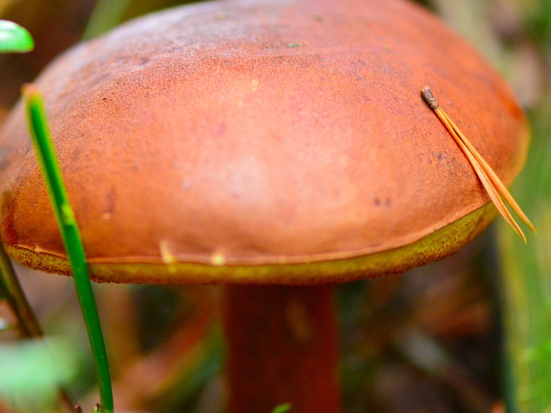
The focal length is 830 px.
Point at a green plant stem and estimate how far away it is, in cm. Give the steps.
Location: (70, 240)
Edge pixels: (32, 86), (113, 411)
Size in the image = √((113 - 32)² + (411 - 86)²) = 335 px
Physical size ≈ 5.3 cm
Distance = focal length · physical size / size in the image = 830 · 5.3 / 335 = 13.1 cm
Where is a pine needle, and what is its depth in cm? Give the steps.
Location: (481, 168)
Edge pixels: (423, 88), (526, 241)
Size in the image = √((526 - 423)² + (241 - 88)²) = 184 px
Physical size ≈ 3.4 cm
Distance = focal length · physical size / size in the image = 830 · 3.4 / 184 = 15.3 cm
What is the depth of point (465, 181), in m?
0.146
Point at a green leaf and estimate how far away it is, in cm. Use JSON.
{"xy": [20, 368], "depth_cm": 11.1}
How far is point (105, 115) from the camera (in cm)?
14.7
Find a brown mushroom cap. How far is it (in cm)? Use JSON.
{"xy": [264, 140], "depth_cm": 13.6}
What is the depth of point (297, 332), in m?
0.196
